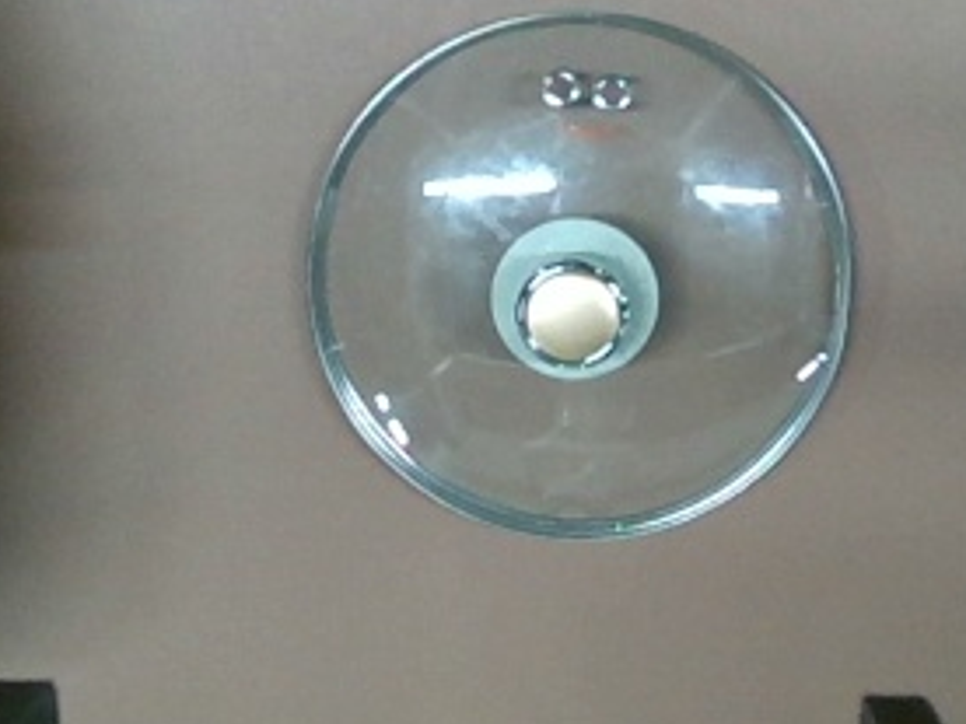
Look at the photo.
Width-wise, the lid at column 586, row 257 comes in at 23.9 cm.
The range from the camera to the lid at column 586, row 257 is 56.3 cm.
